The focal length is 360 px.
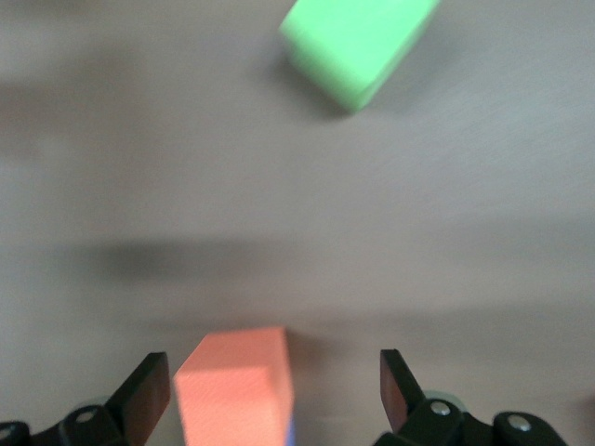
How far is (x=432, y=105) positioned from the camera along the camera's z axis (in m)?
0.25

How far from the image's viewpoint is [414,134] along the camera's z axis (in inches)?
9.89

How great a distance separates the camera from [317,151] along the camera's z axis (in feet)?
0.85

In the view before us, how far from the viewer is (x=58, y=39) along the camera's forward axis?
0.885 feet

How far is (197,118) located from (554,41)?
0.821 feet

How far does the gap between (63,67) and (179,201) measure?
0.14 metres

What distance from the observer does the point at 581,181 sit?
24.3 centimetres

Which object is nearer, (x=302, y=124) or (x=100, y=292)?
(x=302, y=124)

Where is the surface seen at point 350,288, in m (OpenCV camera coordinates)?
(0.037, 0.047, 0.265)

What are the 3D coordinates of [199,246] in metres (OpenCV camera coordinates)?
(-0.076, 0.017, 0.273)

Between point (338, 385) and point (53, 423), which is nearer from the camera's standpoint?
point (338, 385)

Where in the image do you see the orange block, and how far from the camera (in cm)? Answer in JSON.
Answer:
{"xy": [238, 386], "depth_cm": 20.1}

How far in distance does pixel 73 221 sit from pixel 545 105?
0.36m

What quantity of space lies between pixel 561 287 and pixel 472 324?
6.6 cm

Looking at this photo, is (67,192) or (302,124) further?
(67,192)

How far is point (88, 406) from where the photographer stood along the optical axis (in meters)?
0.11

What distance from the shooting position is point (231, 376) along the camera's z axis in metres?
0.20

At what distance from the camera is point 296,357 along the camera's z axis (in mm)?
274
